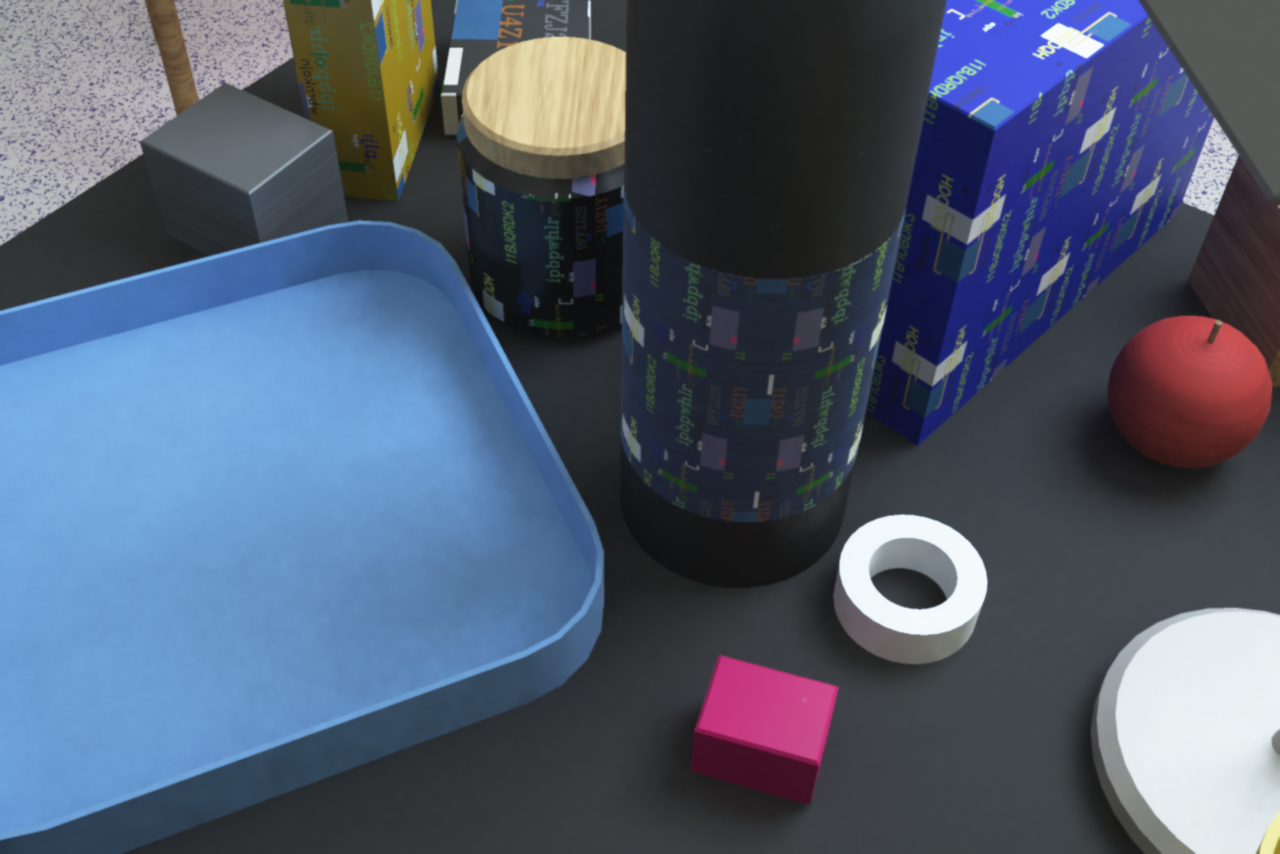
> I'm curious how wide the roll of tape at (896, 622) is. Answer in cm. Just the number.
5.1
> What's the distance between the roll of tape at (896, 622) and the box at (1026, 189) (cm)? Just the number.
16.1
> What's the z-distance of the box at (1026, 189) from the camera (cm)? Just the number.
52.0
